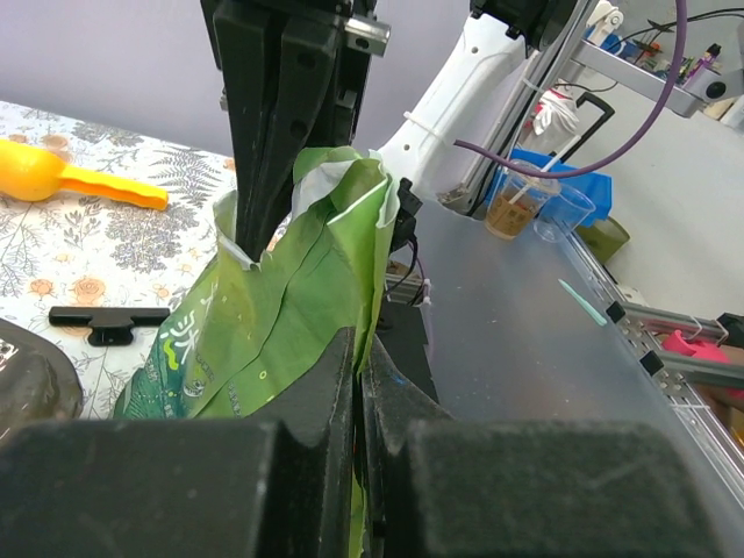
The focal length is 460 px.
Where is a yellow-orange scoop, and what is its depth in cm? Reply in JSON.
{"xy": [31, 173], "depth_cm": 47.4}
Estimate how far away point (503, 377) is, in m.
0.56
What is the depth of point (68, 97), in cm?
67.4
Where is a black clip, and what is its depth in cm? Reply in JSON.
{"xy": [112, 324], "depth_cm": 40.5}
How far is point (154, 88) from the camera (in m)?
0.68
